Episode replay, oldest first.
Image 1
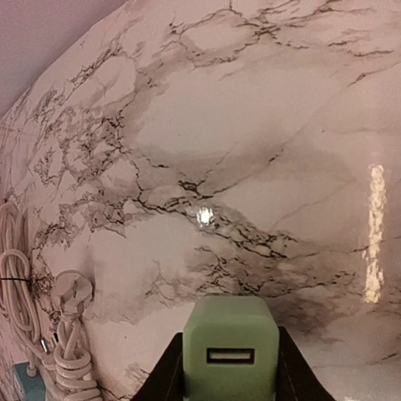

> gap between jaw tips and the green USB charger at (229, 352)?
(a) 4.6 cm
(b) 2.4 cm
(b)
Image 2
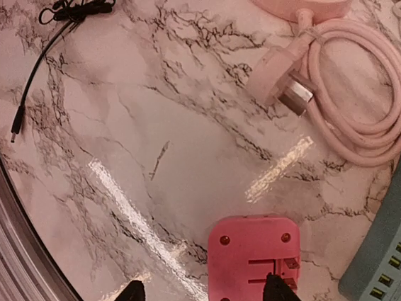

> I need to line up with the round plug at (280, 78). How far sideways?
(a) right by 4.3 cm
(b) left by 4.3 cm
(a)
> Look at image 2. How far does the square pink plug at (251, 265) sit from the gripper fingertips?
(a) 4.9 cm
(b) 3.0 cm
(a)
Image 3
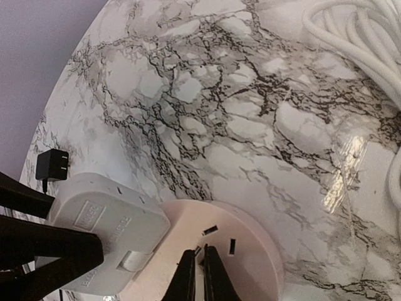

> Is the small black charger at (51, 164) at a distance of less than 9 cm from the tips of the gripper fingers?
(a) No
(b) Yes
(a)
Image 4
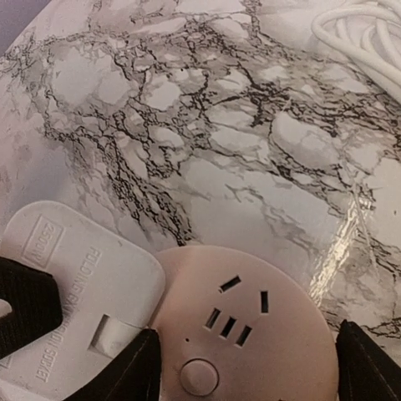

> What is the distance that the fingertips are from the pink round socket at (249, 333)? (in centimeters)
0.6 cm
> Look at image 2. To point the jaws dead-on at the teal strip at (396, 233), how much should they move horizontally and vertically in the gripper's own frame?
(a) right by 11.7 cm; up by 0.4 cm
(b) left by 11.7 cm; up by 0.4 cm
(a)
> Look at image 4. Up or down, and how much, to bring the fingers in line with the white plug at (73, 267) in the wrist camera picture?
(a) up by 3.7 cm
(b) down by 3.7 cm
(a)
